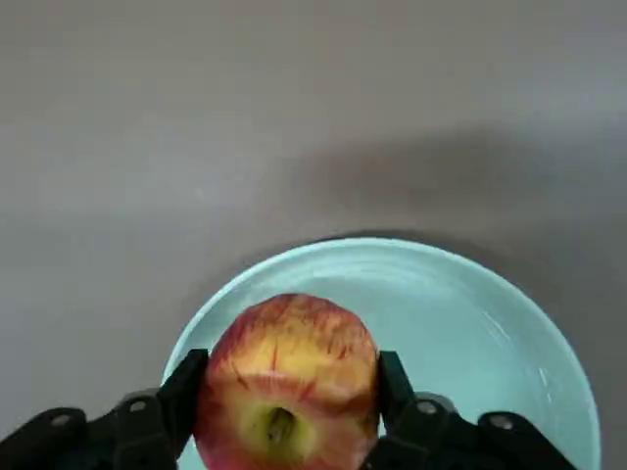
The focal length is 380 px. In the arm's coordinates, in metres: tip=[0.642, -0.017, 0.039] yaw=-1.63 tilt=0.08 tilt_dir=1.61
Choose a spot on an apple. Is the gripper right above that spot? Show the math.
Apple: pixel (287, 383)
Going straight down, the gripper lands at: (295, 363)
Error right in the image ~ 0.003 m
Error up in the image ~ 0.013 m, ignoring height (the point only appears below the landing spot because of the viewpoint)
Image right, in the arm's axes = (cos(yaw), sin(yaw)) = (cos(-1.63), sin(-1.63)) = (-0.059, -0.998)
Image up, in the arm's axes = (-sin(yaw), cos(yaw)) = (0.998, -0.059)
Move = error right * image right + error up * image up = 0.003 * (-0.059, -0.998) + 0.013 * (0.998, -0.059) = (0.013, -0.004) m
New position = tip + move = (0.642, -0.017) + (0.013, -0.004) = (0.655, -0.021) m
Distance to move = sqrt(0.013**2 + (-0.004)**2) = 0.014 m
Lined up (within 0.02 m)? 0.014 < 0.02, so yes
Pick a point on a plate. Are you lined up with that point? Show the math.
Plate: pixel (469, 332)
Going straight down, the gripper lands at: (295, 363)
Error right in the image ~ 0.077 m
Error up in the image ~ 0.005 m
Image right, in the arm's axes = (cos(yaw), sin(yaw)) = (cos(-1.63), sin(-1.63)) = (-0.059, -0.998)
Image up, in the arm's axes = (-sin(yaw), cos(yaw)) = (0.998, -0.059)
Move = error right * image right + error up * image up = 0.077 * (-0.059, -0.998) + 0.005 * (0.998, -0.059) = (0.000, -0.077) m
New position = tip + move = (0.642, -0.017) + (0.000, -0.077) = (0.642, -0.094) m
Distance to move = sqrt(0.000**2 + (-0.077)**2) = 0.077 m
Lined up (within 0.02 m)? 0.077 >= 0.02, so no
